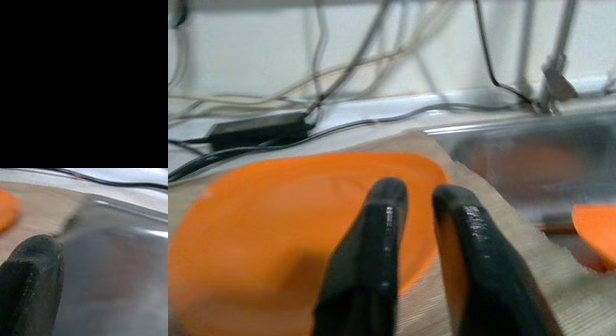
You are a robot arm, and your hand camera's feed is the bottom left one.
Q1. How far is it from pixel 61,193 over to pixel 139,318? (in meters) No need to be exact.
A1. 0.16 m

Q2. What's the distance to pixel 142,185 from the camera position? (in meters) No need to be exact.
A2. 0.43 m

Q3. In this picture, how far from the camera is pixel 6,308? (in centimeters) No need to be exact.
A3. 7 cm

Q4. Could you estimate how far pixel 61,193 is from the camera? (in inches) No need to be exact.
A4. 14 in

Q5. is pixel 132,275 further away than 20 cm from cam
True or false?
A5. True

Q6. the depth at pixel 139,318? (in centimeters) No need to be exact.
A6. 37 cm

